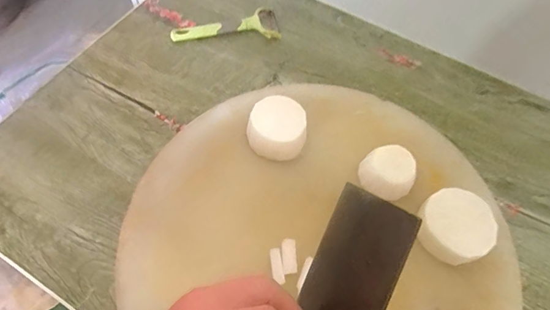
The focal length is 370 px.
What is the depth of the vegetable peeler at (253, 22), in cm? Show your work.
Edges: (170, 31), (278, 27)
Physical size ≈ 16.4 cm
Size in the image = √((278 - 170)² + (31 - 27)²) = 108 px
Depth = focal length × physical size / size in the image = 370 × 16.4 / 108 = 56.2 cm
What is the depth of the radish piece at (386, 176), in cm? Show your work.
Edges: (357, 173), (416, 173)
Physical size ≈ 6.5 cm
Size in the image = 416 - 357 = 59 px
Depth = focal length × physical size / size in the image = 370 × 6.5 / 59 = 40.8 cm
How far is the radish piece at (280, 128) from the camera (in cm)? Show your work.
Edges: (276, 95), (276, 160)
Physical size ≈ 7.6 cm
Size in the image = 160 - 95 = 65 px
Depth = focal length × physical size / size in the image = 370 × 7.6 / 65 = 43.3 cm
